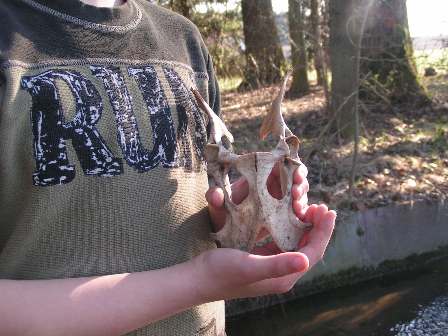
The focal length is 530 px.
[request] i need the depth for the pelvis bone at x=257, y=179
[reply] 53.4 cm
[request] What does the pelvis bone at x=257, y=179 measure lengthwise?
[reply] 18.0 cm
